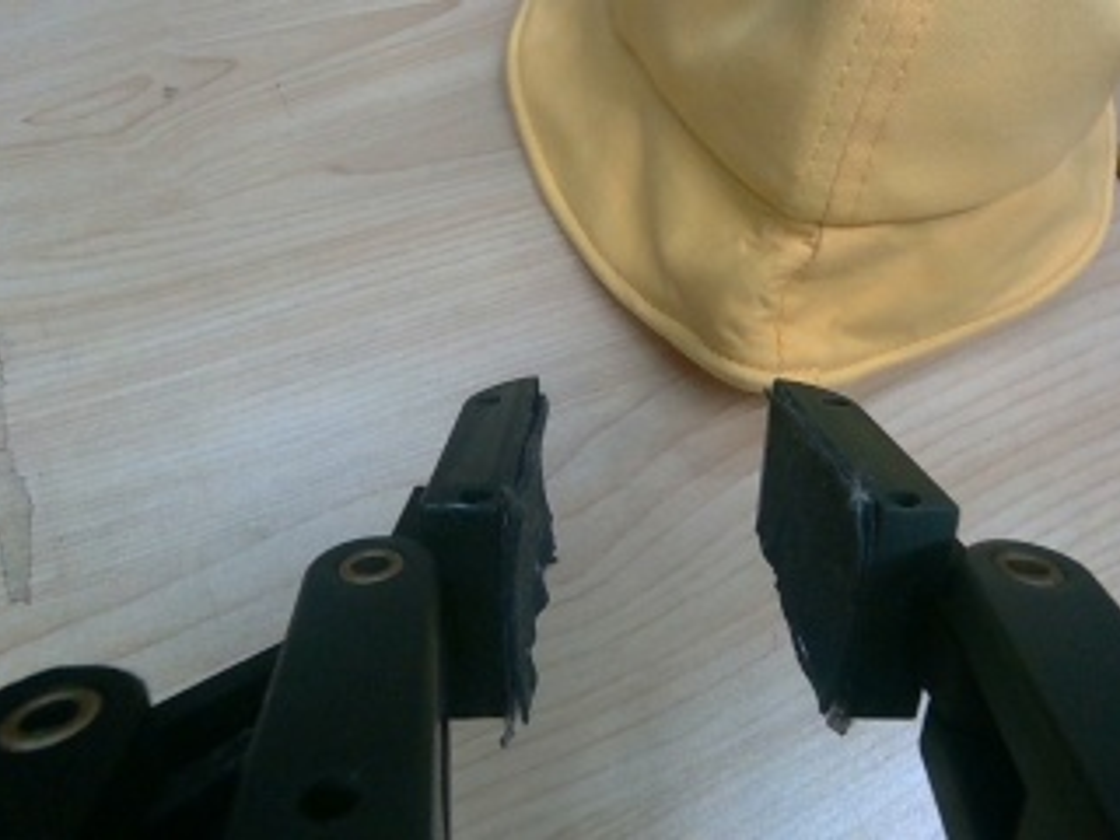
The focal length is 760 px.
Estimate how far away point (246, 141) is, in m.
0.219
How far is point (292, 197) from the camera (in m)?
0.213
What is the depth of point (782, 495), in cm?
9.8
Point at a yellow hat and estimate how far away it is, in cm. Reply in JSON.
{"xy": [824, 166], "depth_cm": 14.9}
